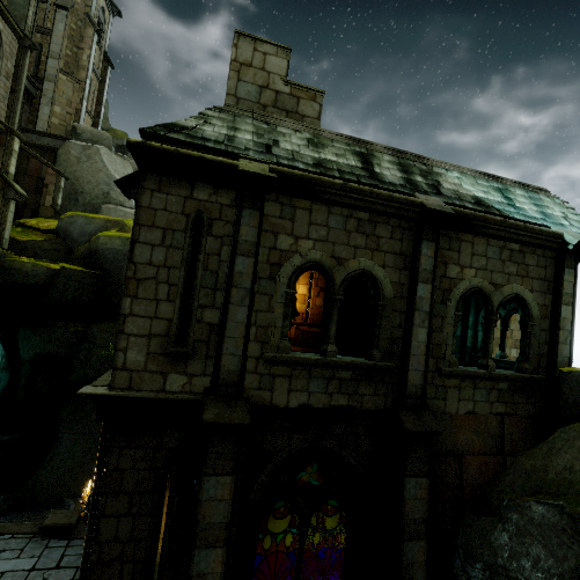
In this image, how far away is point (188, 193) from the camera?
270 inches

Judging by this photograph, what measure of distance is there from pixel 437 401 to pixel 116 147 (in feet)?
127

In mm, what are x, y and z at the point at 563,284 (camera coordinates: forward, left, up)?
(8250, -6467, 146)

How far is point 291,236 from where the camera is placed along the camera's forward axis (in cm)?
709

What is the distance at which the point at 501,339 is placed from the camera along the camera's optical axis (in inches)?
504

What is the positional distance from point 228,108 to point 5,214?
15814 mm

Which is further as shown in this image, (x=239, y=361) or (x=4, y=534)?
(x=4, y=534)

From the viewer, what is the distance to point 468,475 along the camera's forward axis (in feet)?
24.9

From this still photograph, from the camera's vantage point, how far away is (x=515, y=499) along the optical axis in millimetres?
6128

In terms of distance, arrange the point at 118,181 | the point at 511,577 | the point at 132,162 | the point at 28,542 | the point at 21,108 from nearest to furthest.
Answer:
the point at 511,577 → the point at 118,181 → the point at 28,542 → the point at 21,108 → the point at 132,162

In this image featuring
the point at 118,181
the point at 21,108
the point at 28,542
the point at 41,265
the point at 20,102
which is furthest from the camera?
the point at 21,108

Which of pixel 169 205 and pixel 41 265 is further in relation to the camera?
pixel 41 265

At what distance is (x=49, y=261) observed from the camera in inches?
714

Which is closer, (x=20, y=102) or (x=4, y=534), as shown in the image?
(x=4, y=534)

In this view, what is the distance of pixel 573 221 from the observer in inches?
365

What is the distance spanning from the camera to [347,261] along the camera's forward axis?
7.33m

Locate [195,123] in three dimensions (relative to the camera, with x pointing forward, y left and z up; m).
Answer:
(7.39, 1.82, 3.26)

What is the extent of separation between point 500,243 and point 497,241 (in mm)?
117

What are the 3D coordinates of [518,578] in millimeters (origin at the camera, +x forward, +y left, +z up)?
(5662, -3661, -4611)

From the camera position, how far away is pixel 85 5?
1138 inches

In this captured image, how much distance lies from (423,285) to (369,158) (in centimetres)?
329

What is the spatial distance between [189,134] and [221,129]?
801 mm

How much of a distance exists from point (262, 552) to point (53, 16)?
35040 mm
